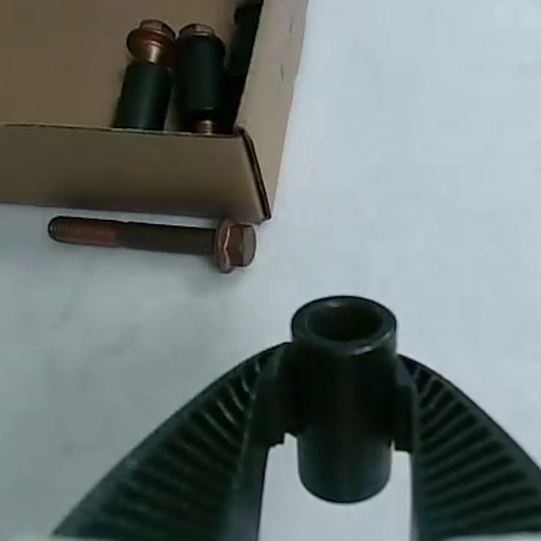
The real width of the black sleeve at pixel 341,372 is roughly 2.4 cm.
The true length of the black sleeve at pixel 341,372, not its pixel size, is 4.3 cm.
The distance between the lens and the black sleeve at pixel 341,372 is 11.8 cm.
